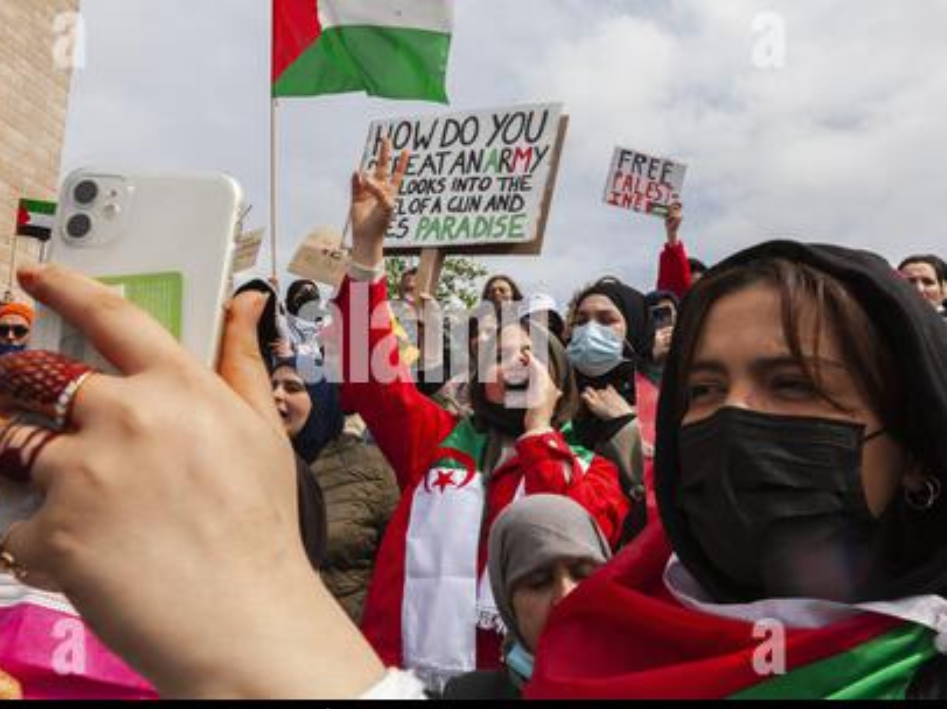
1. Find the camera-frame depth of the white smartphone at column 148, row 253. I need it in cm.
Maybe 63.2cm.
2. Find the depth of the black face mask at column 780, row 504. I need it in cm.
Maybe 81.7cm.
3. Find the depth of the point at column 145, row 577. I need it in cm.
Maybe 52.5cm.
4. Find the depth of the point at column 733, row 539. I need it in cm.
Maybe 82.6cm.
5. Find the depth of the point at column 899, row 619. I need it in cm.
Maybe 78.6cm.
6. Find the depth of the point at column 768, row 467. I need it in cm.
Maybe 81.6cm.
